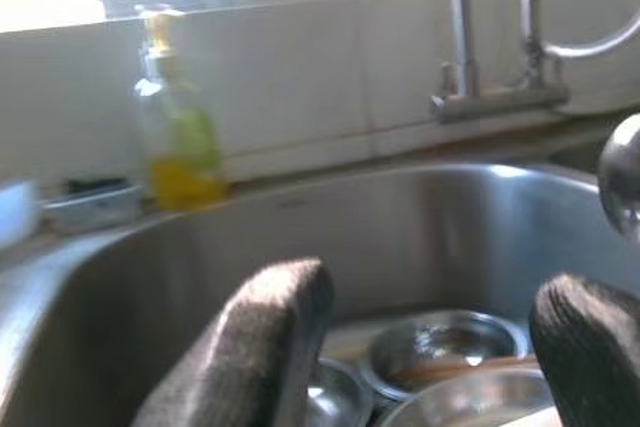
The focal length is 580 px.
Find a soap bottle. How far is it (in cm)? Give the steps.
Location: (183, 154)
Edges: (152, 11), (193, 209)
Size in the image = √((193 - 152)² + (209 - 11)²) = 202 px
Actual size ≈ 18.9 cm
Distance = focal length × actual size / size in the image = 580 × 18.9 / 202 = 54.3 cm
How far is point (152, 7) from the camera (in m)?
0.66
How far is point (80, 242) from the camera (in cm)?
50.9
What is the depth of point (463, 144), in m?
0.71
